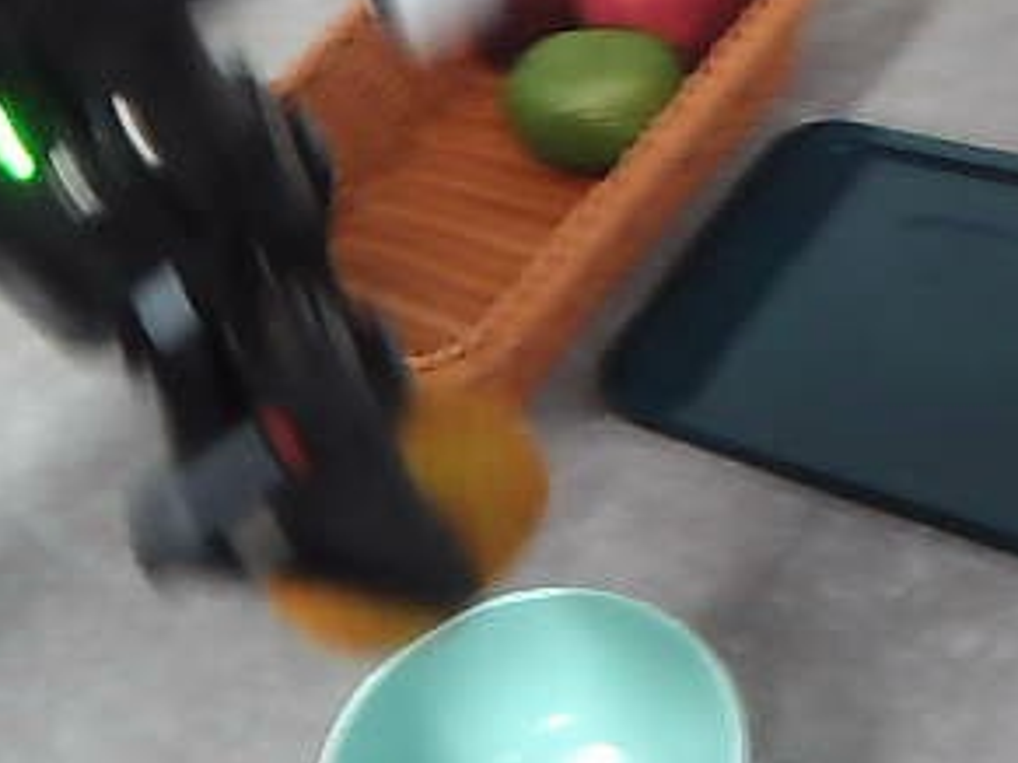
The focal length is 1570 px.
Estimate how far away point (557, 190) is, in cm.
64.4
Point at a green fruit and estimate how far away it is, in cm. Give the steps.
Location: (589, 89)
Endpoints: (531, 151), (636, 33)
Size in pixels = sqrt((636 - 531)**2 + (151 - 33)**2) = 158 px
True size ~ 5.9 cm
Depth = focal length * true size / size in pixels = 1570 * 5.9 / 158 = 58.6 cm
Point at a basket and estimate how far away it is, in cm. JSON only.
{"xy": [481, 253], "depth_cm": 63.3}
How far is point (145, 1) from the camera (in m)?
0.29
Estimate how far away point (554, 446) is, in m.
0.57
